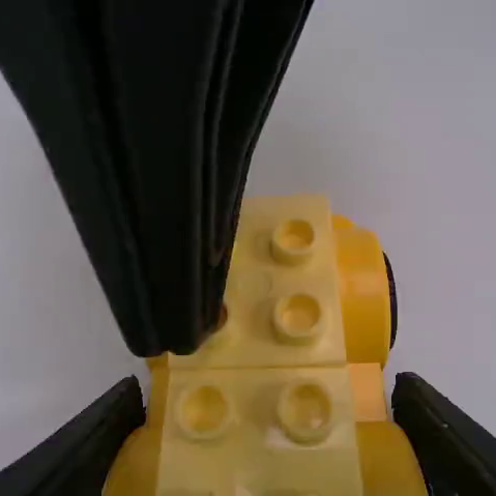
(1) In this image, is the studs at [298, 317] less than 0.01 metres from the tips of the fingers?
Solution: No
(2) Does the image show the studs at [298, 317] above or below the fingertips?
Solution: Above
